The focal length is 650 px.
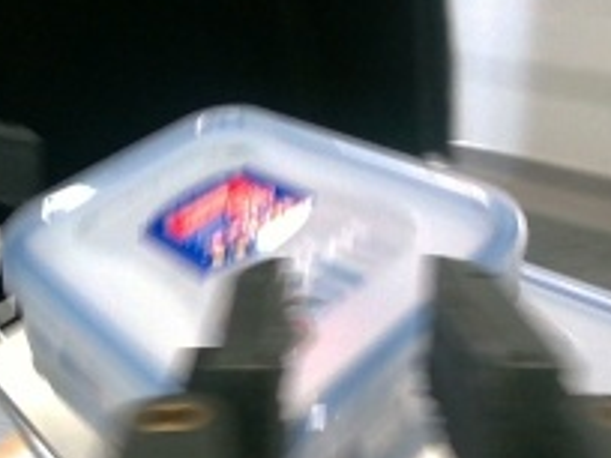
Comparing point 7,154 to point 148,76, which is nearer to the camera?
point 7,154

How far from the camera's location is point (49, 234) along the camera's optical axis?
18.7cm

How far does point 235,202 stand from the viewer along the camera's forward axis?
189 millimetres

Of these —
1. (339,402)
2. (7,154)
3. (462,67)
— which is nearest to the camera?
(339,402)

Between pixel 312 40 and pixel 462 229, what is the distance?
1309 mm

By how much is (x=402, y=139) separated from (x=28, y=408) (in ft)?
3.901

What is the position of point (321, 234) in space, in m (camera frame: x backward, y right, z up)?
(-0.175, 0.004, -0.002)

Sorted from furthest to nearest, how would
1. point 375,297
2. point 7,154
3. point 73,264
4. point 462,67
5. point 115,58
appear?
1. point 462,67
2. point 115,58
3. point 7,154
4. point 73,264
5. point 375,297

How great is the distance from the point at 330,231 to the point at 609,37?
5.018ft

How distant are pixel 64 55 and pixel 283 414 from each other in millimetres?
1130

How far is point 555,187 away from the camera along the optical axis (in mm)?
1768

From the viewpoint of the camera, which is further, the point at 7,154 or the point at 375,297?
the point at 7,154

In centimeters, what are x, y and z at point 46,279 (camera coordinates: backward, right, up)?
(-17.5, -7.0, -1.4)

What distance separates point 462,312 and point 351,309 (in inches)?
2.71

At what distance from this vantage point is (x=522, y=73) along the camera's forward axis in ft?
5.445

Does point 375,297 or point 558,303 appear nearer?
point 375,297

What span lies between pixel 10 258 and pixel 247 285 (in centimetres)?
11.5

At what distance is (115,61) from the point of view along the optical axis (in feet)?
3.843

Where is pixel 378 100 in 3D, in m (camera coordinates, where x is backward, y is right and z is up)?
(-1.388, 0.154, 0.268)

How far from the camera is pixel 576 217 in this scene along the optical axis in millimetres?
1689

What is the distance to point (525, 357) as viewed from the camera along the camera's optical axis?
0.247 feet

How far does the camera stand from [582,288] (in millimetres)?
199

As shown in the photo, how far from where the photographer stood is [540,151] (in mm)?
1745
